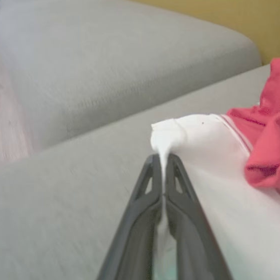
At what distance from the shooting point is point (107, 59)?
51.3 cm

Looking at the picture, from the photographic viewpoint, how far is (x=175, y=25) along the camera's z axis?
2.144 feet

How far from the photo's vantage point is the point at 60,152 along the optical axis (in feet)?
0.899

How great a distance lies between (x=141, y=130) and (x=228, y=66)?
38.7 centimetres

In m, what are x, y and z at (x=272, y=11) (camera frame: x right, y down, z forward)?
(0.336, -0.328, 0.589)

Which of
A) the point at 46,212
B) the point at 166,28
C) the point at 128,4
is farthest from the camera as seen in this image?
the point at 128,4

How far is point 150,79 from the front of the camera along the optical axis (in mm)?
490

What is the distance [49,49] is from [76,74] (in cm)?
17.2

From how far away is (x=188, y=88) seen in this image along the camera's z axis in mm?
525

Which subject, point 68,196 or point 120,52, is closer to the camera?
point 68,196

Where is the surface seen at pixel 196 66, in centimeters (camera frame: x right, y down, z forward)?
(12.3, -16.1, 52.8)

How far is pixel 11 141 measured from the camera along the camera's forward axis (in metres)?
0.941

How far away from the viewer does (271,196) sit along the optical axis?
0.477 feet

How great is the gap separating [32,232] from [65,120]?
282 mm

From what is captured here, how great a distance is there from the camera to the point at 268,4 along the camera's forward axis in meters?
0.591

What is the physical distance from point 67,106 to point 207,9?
615 millimetres

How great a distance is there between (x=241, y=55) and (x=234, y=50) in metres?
0.024

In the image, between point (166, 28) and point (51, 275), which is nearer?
point (51, 275)

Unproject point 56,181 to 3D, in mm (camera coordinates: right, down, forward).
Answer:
(-77, 39, 235)

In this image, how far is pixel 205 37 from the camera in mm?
588

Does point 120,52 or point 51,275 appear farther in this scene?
point 120,52

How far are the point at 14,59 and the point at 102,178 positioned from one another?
59.2 cm

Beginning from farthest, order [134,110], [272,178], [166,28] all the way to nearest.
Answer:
[166,28]
[134,110]
[272,178]
